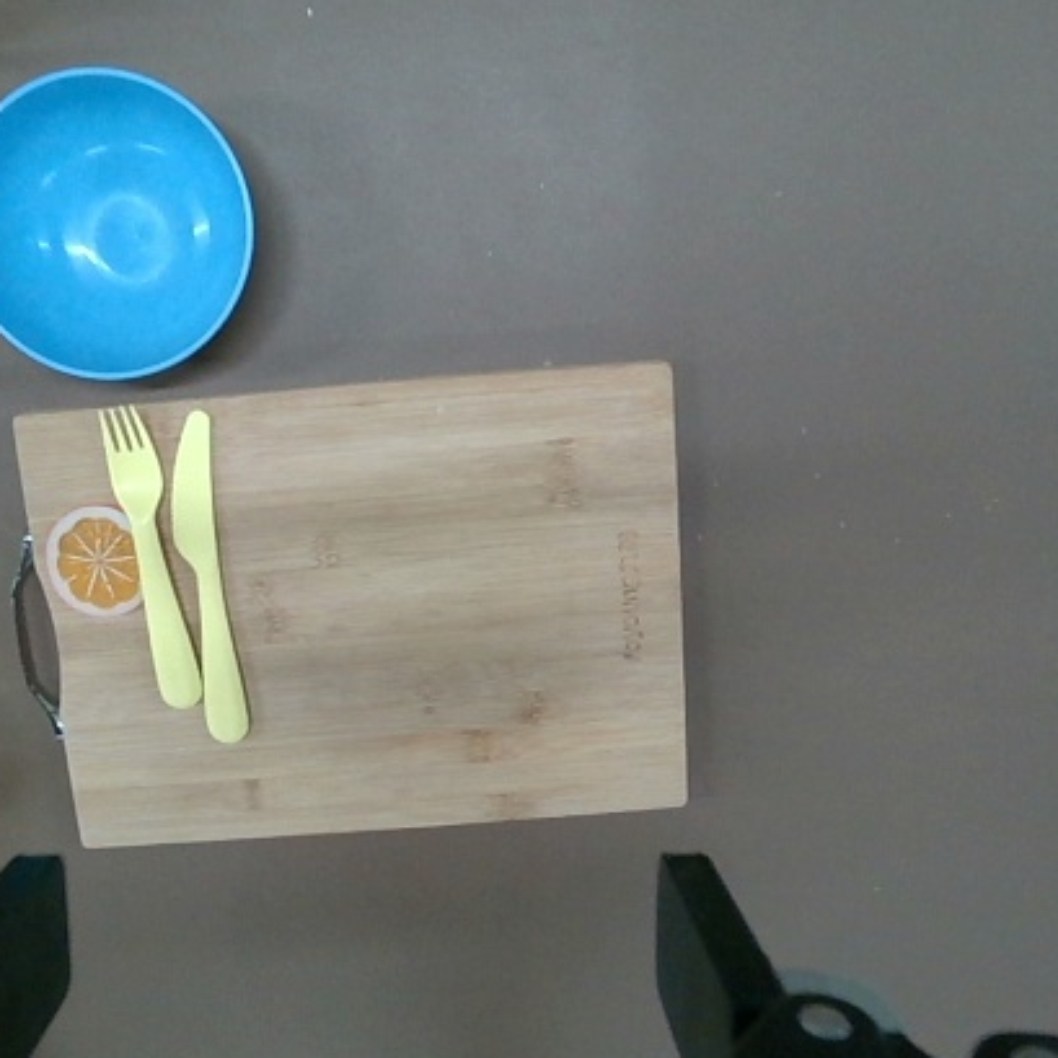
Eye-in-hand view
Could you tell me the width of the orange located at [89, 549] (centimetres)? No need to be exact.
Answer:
The orange located at [89, 549]: about 5 centimetres.
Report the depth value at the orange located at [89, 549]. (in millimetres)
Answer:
I'd say 508 millimetres.
